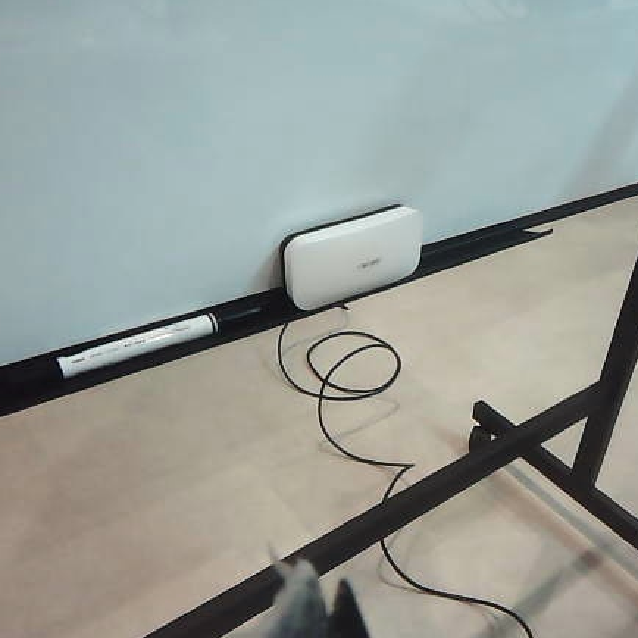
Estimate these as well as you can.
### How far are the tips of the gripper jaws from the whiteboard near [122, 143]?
approx. 38.3 cm

